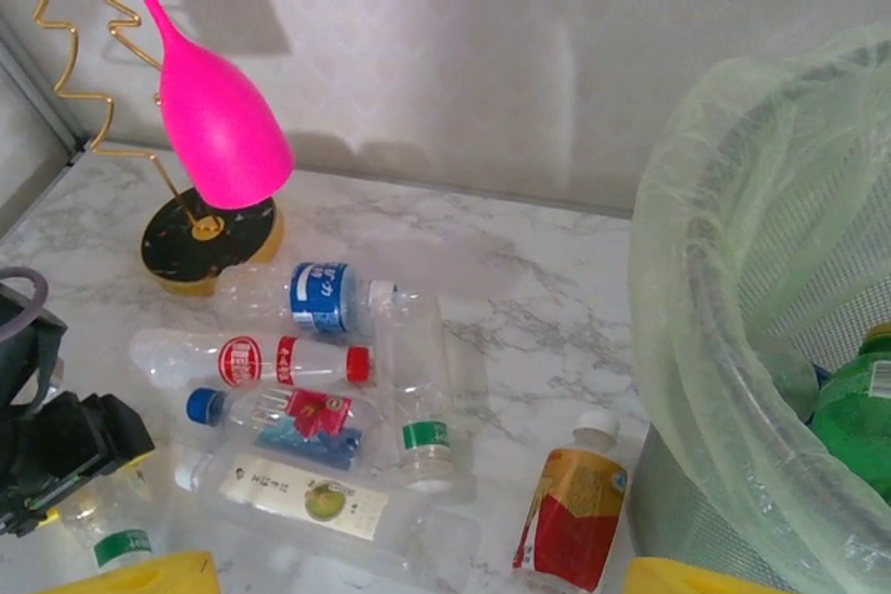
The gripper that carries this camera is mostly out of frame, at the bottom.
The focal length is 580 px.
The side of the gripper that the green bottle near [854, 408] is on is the right.
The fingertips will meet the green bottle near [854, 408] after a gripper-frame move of 0.231 m to the right, 0.080 m down and 0.203 m forward.
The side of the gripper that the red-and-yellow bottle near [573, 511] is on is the right.
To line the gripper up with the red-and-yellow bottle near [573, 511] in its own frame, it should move 0.099 m to the right and 0.175 m down.
